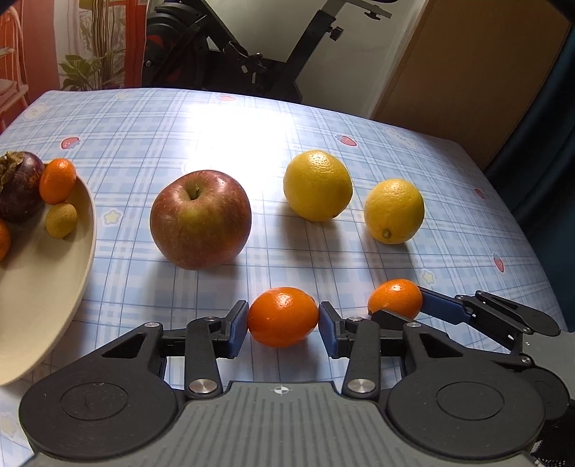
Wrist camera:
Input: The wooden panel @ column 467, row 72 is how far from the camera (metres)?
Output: 0.387m
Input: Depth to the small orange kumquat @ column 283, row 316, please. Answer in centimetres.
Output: 13.1cm
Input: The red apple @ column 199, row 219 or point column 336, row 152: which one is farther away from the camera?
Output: Point column 336, row 152
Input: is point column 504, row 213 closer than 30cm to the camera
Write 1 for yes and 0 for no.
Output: 0
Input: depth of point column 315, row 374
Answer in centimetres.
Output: 15.5cm
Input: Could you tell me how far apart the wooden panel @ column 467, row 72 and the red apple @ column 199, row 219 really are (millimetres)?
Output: 609mm
